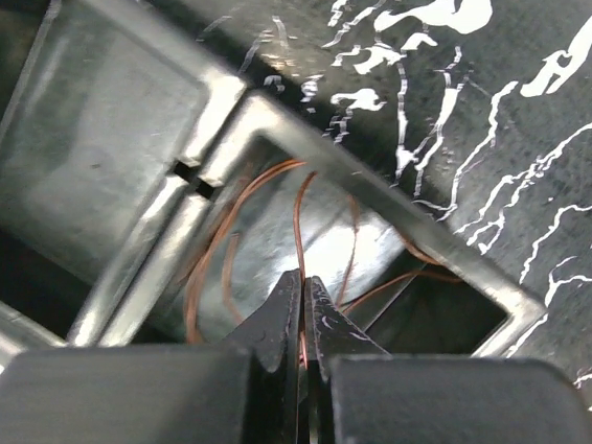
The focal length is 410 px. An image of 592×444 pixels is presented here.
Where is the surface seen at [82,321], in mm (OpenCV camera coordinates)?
(-79, 37, 152)

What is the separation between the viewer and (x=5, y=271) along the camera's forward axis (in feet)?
0.70

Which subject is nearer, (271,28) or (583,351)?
(271,28)

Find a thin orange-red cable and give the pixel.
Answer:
[297, 224]

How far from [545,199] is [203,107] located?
0.17m

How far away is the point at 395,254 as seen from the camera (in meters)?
0.21

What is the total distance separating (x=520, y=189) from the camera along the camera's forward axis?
196mm

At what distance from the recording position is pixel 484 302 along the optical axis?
150mm

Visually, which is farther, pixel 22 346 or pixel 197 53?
pixel 22 346

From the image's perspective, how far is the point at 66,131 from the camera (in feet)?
0.70

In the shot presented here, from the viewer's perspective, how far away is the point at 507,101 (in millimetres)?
186

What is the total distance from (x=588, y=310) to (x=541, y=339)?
0.03 m

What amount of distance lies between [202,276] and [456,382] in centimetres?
20.3

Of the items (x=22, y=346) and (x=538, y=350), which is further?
(x=538, y=350)

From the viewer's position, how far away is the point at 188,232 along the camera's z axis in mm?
135

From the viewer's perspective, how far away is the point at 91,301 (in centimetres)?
15.0

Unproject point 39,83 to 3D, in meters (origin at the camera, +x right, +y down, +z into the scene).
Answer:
(-0.127, -0.069, 0.206)

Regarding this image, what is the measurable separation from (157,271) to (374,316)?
128mm
